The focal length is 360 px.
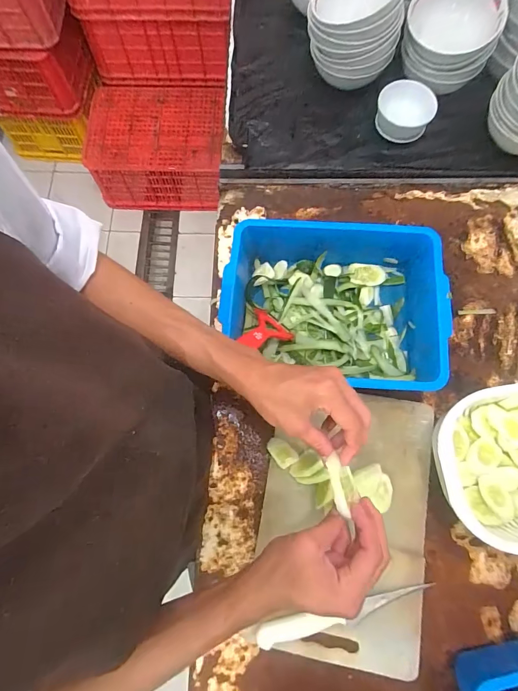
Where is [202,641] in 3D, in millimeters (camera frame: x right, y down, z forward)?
(-48, 255, 314)

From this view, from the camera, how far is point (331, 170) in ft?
2.212

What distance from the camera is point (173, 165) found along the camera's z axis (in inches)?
57.64

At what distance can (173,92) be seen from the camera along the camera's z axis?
60.27 inches

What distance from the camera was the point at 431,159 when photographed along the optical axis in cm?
66.9

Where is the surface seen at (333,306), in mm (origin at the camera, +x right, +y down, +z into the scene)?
(117, -62, 571)

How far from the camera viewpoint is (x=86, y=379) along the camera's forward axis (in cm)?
24.2

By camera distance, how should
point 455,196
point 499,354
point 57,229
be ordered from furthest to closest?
point 455,196
point 499,354
point 57,229

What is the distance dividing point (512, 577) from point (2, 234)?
68.3cm

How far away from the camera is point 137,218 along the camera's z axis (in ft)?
5.556

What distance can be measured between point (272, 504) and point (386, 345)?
0.296 m

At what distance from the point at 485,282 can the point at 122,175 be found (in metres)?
1.446

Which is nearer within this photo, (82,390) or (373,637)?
(82,390)

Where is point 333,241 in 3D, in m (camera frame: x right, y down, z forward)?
(0.115, -0.160, 0.559)

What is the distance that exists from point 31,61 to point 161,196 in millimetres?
603

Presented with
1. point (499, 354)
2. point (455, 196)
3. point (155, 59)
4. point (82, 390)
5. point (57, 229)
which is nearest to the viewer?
point (82, 390)

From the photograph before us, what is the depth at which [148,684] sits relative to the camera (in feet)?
1.002

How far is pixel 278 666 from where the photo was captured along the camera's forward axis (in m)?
0.479

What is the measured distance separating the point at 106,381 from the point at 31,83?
5.526ft

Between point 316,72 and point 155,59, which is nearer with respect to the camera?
point 316,72

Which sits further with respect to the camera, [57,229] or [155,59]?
[155,59]

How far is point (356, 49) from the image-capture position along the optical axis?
0.620 m

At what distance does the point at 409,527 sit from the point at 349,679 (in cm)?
20.3
